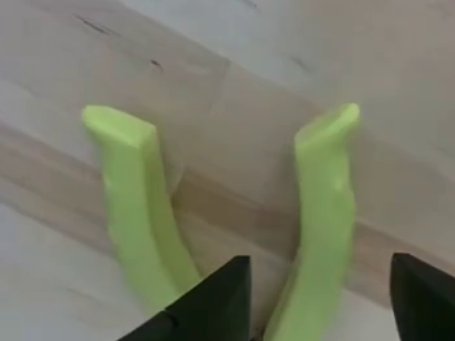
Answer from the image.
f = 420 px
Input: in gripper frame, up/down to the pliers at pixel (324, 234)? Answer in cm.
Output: 1.3 cm up
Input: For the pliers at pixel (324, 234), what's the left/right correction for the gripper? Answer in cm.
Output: 0.2 cm left
